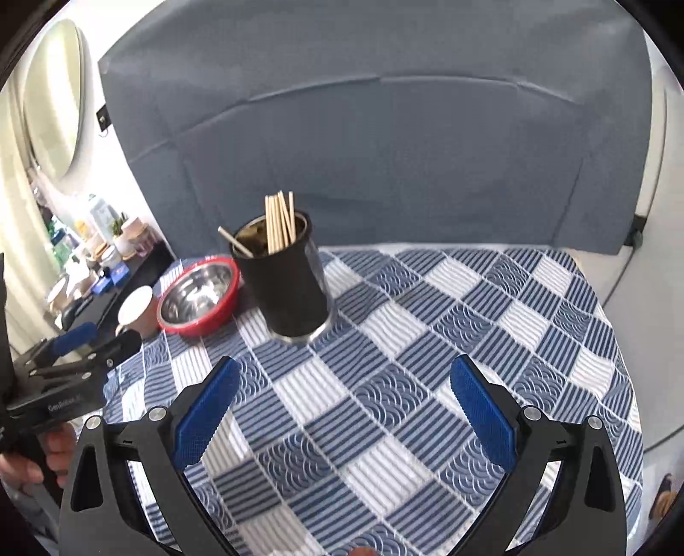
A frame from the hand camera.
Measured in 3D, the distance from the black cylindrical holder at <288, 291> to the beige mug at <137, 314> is 33.8 cm.
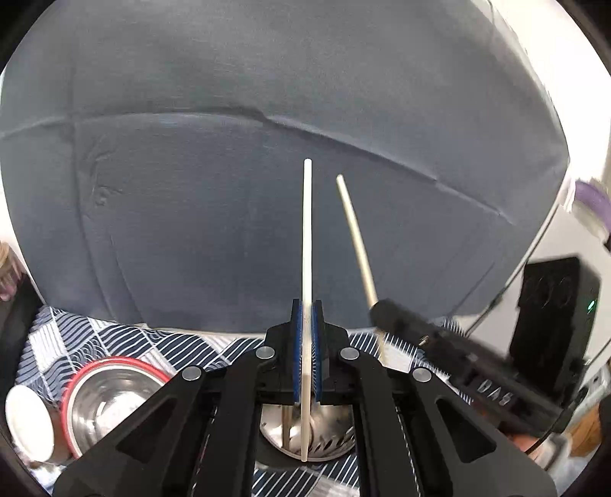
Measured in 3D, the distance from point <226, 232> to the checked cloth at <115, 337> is 26.5 cm.
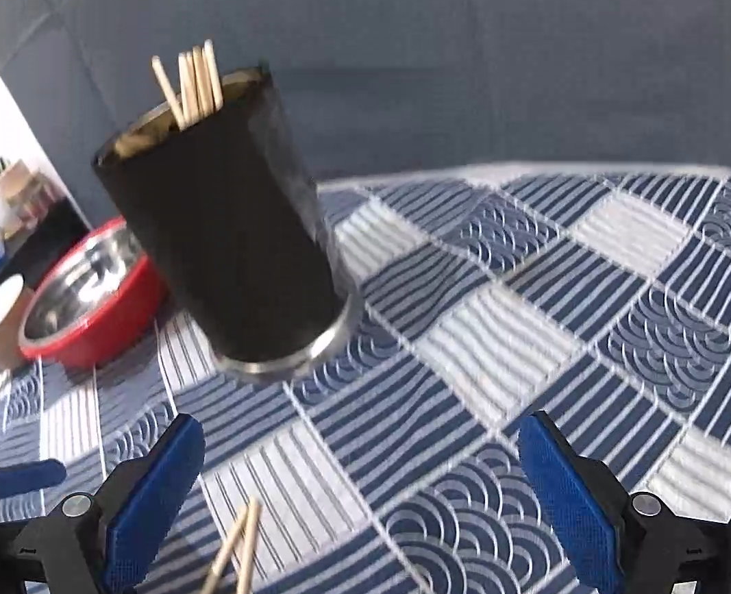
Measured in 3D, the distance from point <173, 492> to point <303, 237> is 15.3 cm.
